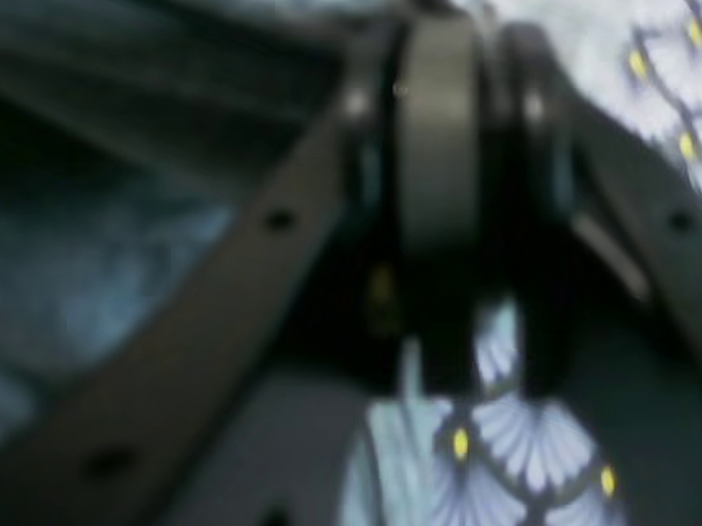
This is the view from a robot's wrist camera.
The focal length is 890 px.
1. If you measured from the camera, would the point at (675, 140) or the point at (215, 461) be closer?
point at (215, 461)
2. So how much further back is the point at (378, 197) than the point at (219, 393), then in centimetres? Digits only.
2.7
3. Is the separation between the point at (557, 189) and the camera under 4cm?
No.
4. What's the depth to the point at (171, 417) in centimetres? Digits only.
6.6
